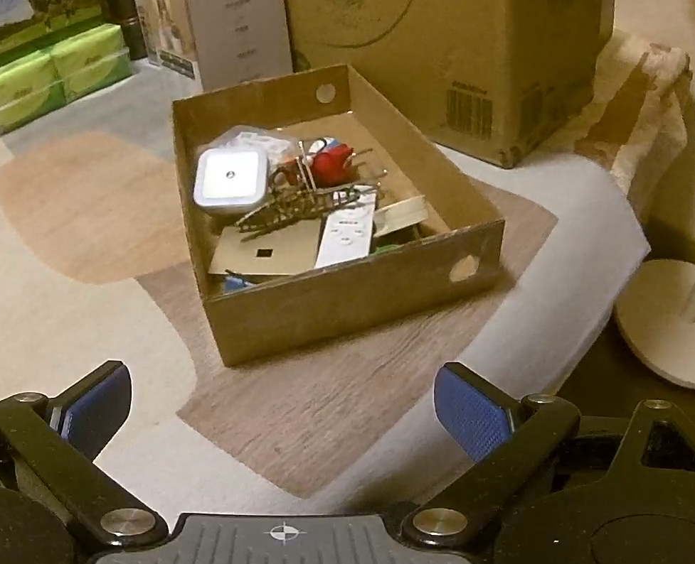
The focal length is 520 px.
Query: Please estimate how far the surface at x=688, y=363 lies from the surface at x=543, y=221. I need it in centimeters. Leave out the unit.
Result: 64
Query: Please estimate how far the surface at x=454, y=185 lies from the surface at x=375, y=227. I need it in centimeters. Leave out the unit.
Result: 7
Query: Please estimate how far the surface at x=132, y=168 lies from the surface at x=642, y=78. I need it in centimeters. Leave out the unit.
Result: 71
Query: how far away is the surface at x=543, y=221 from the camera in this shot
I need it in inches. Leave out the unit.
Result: 18
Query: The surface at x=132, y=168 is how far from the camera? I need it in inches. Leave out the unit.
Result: 22
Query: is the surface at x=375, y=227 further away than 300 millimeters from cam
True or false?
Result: True
